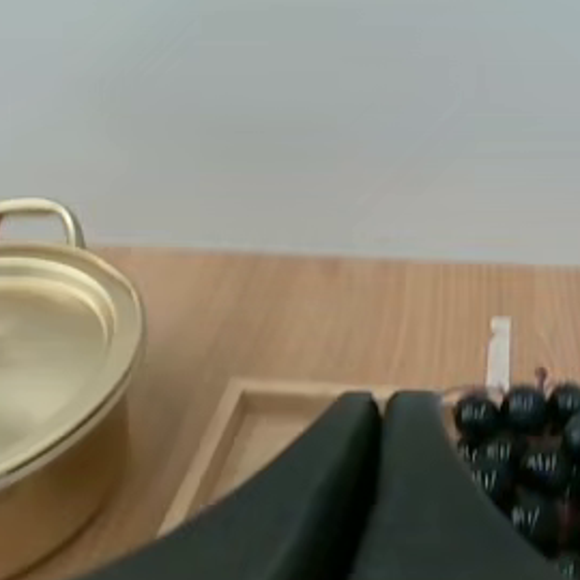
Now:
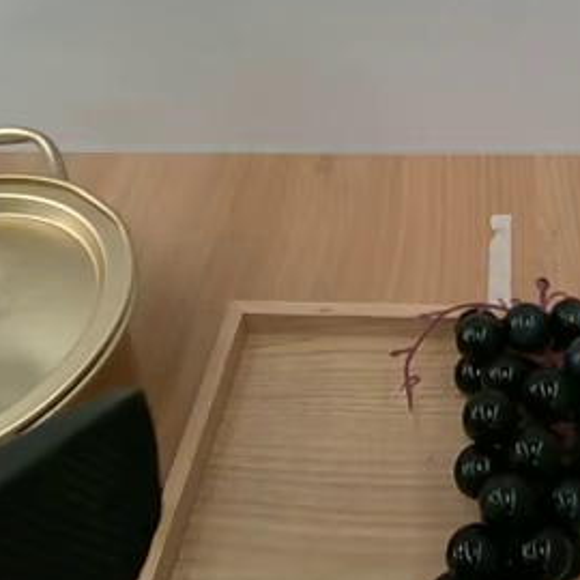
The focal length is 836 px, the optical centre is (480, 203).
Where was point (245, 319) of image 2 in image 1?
[244, 396]
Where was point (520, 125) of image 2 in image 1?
[522, 235]
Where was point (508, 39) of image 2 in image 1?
[513, 150]
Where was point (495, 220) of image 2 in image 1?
[494, 321]
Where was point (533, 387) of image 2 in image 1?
[531, 461]
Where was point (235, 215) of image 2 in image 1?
[239, 307]
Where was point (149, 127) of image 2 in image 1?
[163, 222]
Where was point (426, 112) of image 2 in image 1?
[432, 219]
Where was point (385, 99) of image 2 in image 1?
[393, 204]
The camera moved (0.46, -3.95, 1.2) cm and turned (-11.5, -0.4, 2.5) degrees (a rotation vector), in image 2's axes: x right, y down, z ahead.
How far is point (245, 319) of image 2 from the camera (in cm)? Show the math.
Same point in image 1: (244, 396)
Lens distortion: small
Corrected for the turn = (244, 396) rotated by (11.5, 0.4, -2.5) degrees = (261, 234)
Disparity in y = 234 - 319 = -85 px
Pixels from centre = 234 - 203 = 31 px
Depth = (focal length * move down - pixels from centre * move ahead) / disparity = (836 * (-3.95) - 31 * 1.2) / (-85) = (-3302.2 - 37.2) / (-85) = -3339.4 / (-85) = 39.3 cm
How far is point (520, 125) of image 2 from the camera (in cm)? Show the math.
Same point in image 1: (522, 235)
Lens distortion: small
Corrected for the turn = (522, 235) rotated by (11.5, 0.4, -2.5) degrees = (526, 64)
Disparity in y = 64 - 125 = -61 px
Pixels from centre = 64 - 203 = -139 px
Depth = (focal length * move down - pixels from centre * move ahead) / disparity = (836 * (-3.95) - (-139) * 1.2) / (-61) = (-3302.2 - (-166.8)) / (-61) = -3135.4 / (-61) = 51.4 cm
